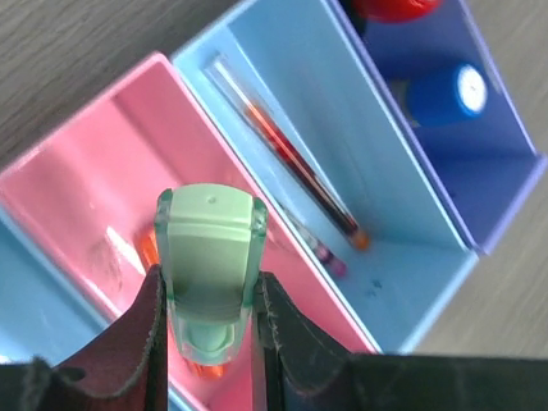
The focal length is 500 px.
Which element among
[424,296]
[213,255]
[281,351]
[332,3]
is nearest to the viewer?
[281,351]

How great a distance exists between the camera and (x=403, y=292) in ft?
0.86

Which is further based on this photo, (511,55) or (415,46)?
(511,55)

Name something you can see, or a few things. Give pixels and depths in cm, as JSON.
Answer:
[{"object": "pink tray", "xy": [81, 193], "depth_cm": 22.4}]

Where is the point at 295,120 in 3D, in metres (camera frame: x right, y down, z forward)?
(0.011, -0.046, 0.279)

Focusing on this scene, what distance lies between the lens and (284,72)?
258 millimetres

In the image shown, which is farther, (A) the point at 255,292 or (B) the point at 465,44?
(B) the point at 465,44

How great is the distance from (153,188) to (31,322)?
82mm

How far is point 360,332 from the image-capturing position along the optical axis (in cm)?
22.6

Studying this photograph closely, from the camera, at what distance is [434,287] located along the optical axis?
0.836 ft

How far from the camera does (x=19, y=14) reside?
21.0 cm

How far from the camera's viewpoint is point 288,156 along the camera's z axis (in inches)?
10.89

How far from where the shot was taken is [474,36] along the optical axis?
261 mm

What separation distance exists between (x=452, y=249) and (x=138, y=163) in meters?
0.16

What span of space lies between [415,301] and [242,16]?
16.4 centimetres

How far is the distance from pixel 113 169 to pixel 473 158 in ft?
0.71

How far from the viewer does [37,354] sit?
0.22 meters

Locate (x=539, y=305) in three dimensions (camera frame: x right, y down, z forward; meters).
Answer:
(0.217, 0.082, 0.428)
